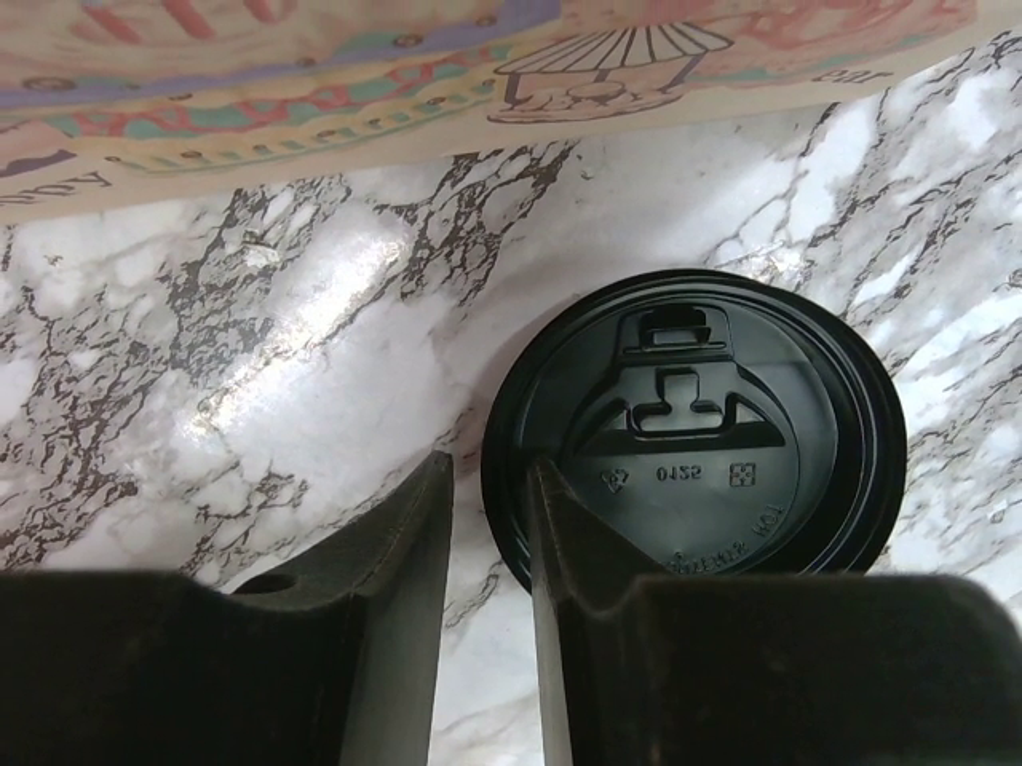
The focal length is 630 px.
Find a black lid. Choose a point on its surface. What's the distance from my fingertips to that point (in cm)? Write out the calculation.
Where the fingertips would meet: pixel (488, 469), depth ≈ 14.9 cm
Black lid: pixel (711, 410), depth ≈ 14.7 cm
Forward = object depth − fingertip depth = 14.7 − 14.9 = -0.2 cm
Right of the fingertips ≈ 5.3 cm
Down from the fingertips ≈ -1.4 cm
Total distance = √(forward² + right² + down²) = √((-0.2)² + 5.3² + (-1.4)²) = 5.5 cm
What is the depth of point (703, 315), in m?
0.142
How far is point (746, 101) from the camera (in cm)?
13.5
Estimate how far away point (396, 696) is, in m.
0.083
